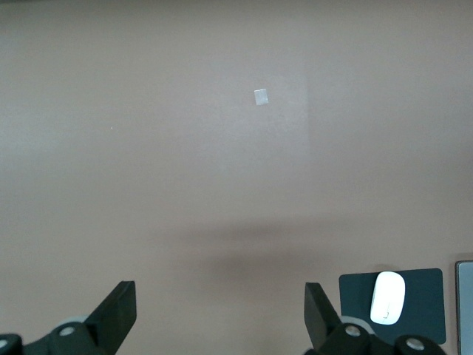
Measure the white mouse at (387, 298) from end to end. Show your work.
Real size ≈ 10.7 cm
Edge pixels: (384, 323), (392, 272)
Size in the image = √((392 − 384)² + (323 − 272)²) = 52 px
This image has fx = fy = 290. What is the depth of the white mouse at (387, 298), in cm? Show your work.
Distance from the camera = focal length × real size ÷ size in the image = 290 × 10.7 ÷ 52 = 59.7 cm
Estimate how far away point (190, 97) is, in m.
0.59
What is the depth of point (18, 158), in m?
0.63
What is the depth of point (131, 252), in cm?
62.5
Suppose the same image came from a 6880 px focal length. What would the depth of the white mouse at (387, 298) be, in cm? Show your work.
Distance from the camera = focal length × real size ÷ size in the image = 6880 × 10.7 ÷ 52 = 1415.7 cm
